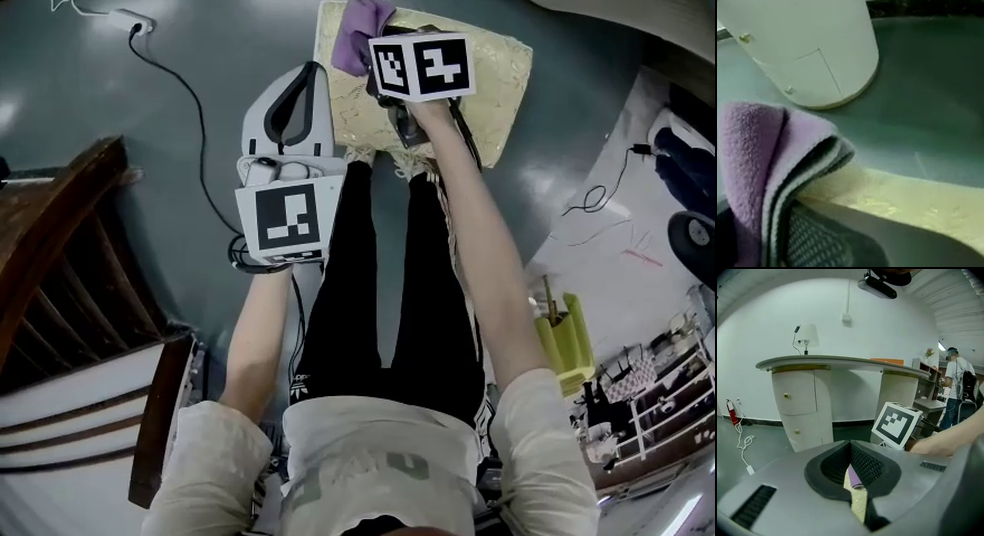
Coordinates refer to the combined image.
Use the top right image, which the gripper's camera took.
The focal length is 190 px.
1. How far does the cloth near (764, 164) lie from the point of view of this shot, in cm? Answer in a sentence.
The z-distance from the camera to the cloth near (764, 164) is 8.7 cm.
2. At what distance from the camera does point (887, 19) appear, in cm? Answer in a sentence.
Looking through the camera, point (887, 19) is about 76.9 cm away.
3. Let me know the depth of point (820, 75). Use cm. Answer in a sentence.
Along the camera's viewing axis, point (820, 75) is 49.6 cm out.
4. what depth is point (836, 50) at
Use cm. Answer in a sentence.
Looking through the camera, point (836, 50) is about 45.0 cm away.
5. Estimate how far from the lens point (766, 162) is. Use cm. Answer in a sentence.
Point (766, 162) appears at a camera distance of 8.8 cm.
